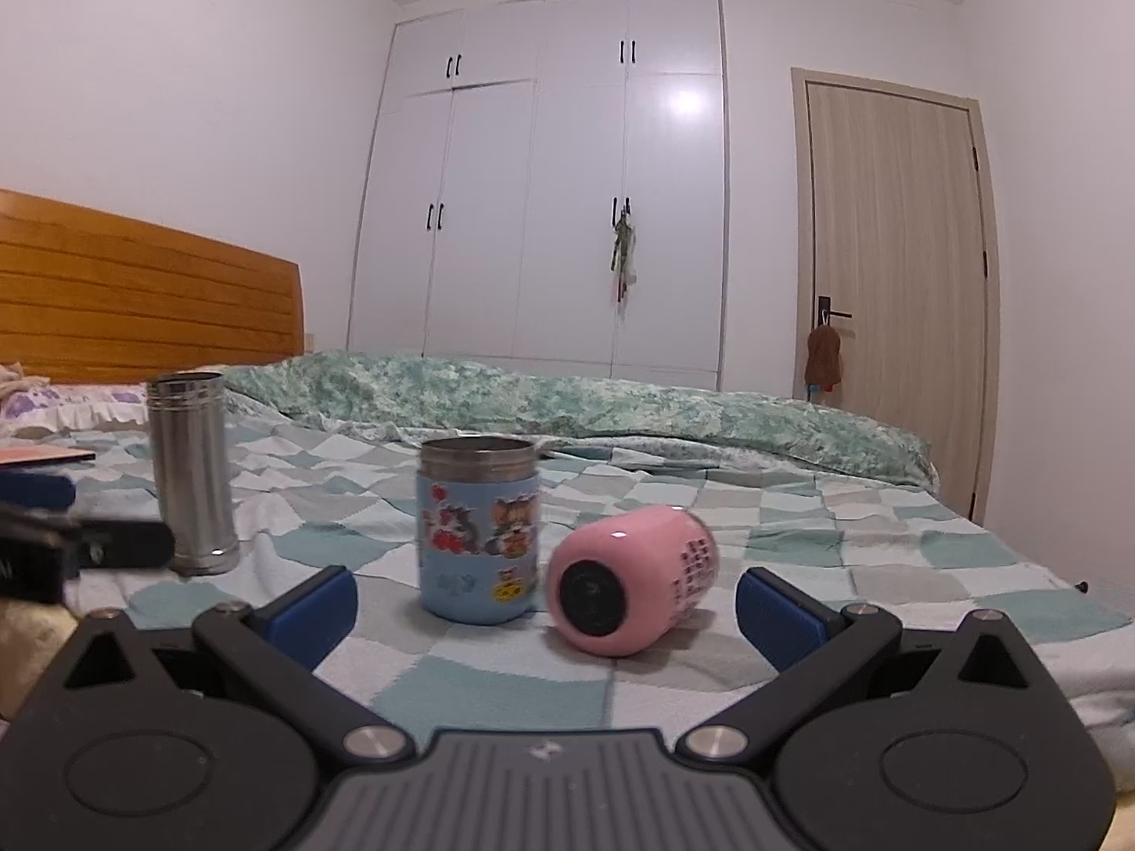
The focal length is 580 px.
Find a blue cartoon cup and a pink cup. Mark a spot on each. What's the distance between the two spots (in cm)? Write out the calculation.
Blue cartoon cup: pixel (479, 531), depth: about 35.6 cm
Pink cup: pixel (629, 577), depth: about 31.5 cm
Offset in the image plane: about 9.0 cm
Depth offset = 35.6 - 31.5 = 4.1 cm
Distance = sqrt(offset in the image plane^2 + depth offset^2) = sqrt(9.0^2 + 4.1^2) = 9.9 cm
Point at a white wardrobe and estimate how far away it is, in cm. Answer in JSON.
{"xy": [547, 181], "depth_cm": 243.2}
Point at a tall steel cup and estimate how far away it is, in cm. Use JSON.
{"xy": [191, 472], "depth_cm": 37.0}
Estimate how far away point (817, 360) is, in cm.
212.0
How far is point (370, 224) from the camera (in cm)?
271.1
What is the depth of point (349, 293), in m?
2.73
